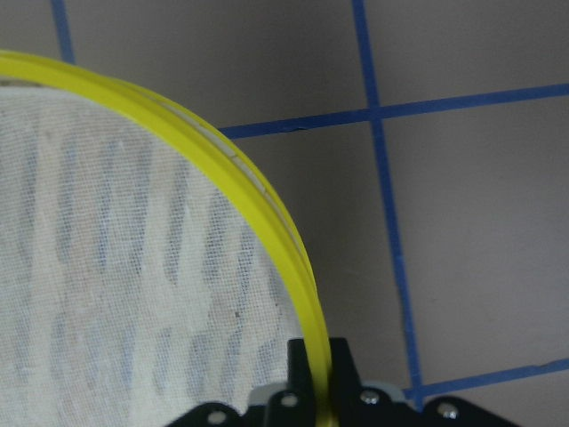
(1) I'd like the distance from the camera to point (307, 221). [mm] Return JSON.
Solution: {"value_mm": 339}
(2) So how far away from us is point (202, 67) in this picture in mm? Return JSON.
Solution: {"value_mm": 328}
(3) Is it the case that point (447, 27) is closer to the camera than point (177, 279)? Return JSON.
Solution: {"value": false}
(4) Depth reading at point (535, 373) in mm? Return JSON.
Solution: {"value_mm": 349}
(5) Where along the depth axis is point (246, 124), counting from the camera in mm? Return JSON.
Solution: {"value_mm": 333}
